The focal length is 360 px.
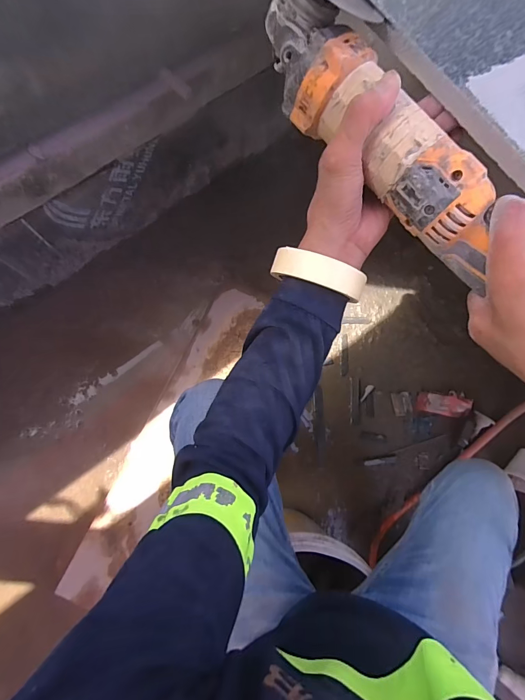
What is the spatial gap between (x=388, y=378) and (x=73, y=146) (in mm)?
904

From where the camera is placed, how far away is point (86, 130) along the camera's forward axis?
657 millimetres

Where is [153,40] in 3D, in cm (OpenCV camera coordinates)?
(-18.3, -51.7, 59.7)

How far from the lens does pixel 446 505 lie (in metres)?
0.529

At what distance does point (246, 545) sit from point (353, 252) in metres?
0.263

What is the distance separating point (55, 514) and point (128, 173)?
0.841 metres

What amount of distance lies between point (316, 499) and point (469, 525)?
1.519ft

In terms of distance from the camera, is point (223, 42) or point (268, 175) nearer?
point (223, 42)

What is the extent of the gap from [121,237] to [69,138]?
32.1cm

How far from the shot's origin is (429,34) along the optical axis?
27.8 cm

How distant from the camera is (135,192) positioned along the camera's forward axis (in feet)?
2.814

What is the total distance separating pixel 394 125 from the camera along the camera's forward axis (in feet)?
0.889

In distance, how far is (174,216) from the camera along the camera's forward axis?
1.019 metres

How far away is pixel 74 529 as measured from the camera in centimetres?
90.2

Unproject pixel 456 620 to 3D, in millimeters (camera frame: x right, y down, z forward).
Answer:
(247, 344, 455)

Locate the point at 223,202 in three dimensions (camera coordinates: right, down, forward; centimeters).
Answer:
(-11.6, -43.9, 106.5)

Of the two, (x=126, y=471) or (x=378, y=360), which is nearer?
(x=126, y=471)

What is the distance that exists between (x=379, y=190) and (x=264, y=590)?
1.452 feet

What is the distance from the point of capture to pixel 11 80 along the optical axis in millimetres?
528

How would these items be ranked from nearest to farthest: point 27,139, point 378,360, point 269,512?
point 269,512
point 27,139
point 378,360

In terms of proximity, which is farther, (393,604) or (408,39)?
(393,604)

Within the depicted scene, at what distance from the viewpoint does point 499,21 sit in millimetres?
283

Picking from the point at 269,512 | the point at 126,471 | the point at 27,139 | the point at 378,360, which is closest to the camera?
the point at 269,512
